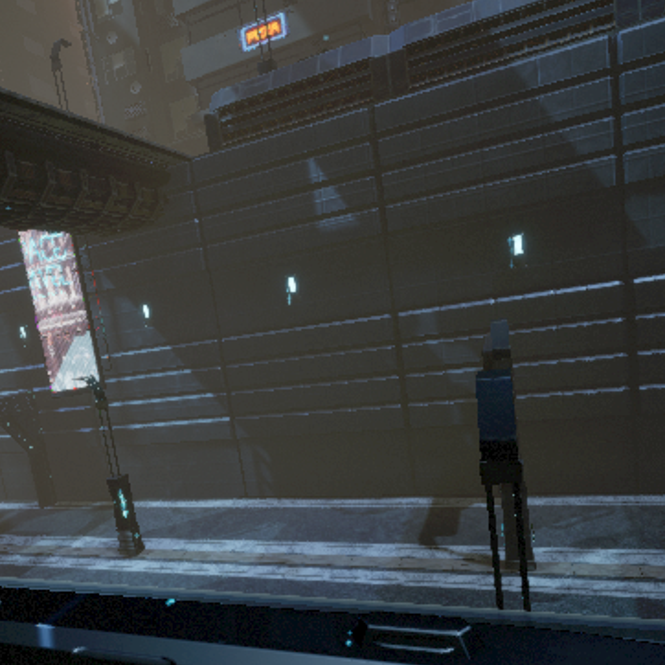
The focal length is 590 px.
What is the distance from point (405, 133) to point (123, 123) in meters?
20.6

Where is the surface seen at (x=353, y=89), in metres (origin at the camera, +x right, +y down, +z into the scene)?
(0.41, -7.05, 18.87)

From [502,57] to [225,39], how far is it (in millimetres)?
16222

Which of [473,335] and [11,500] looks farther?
[11,500]

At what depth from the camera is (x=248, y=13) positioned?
29235mm

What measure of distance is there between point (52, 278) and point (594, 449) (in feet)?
63.8

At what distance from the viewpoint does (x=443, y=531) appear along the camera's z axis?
1625 cm

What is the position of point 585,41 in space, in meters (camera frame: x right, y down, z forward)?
(6.14, -7.19, 17.38)

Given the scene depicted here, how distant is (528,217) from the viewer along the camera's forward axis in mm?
17804

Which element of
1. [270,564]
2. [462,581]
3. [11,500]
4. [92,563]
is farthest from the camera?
[11,500]

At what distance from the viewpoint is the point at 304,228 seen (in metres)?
19.1

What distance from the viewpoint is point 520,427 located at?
18.3 metres

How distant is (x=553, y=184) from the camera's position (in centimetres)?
1740

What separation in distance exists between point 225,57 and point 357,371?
18488 mm

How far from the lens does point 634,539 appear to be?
1487cm

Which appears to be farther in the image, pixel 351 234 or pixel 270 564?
pixel 351 234

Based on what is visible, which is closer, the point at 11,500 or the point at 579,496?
the point at 579,496

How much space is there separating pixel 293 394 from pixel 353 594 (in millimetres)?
7888

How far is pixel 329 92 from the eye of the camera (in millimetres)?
19267

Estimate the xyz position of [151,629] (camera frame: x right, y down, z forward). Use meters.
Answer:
(-0.92, 1.53, 2.75)

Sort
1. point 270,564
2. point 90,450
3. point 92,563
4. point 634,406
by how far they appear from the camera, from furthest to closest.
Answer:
point 90,450 → point 634,406 → point 92,563 → point 270,564

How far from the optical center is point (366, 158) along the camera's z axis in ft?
60.7

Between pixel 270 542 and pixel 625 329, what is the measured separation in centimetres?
1119
